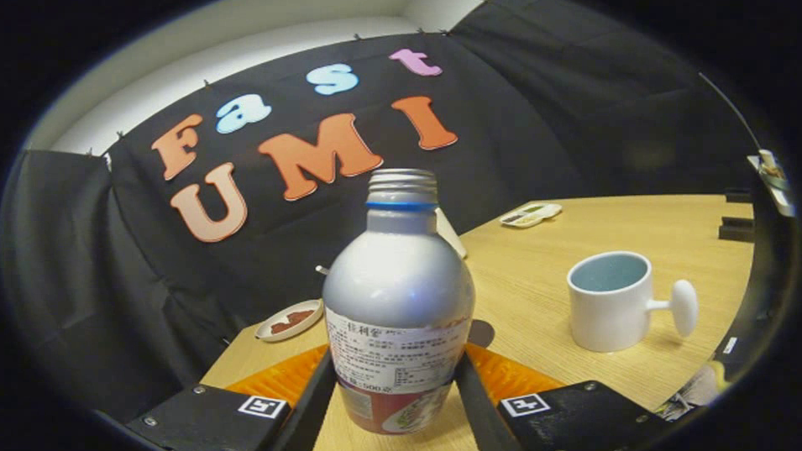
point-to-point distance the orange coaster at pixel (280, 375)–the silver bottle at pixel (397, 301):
6.6 cm
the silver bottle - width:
5.7 cm
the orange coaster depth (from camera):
10.1 cm
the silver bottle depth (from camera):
8.9 cm
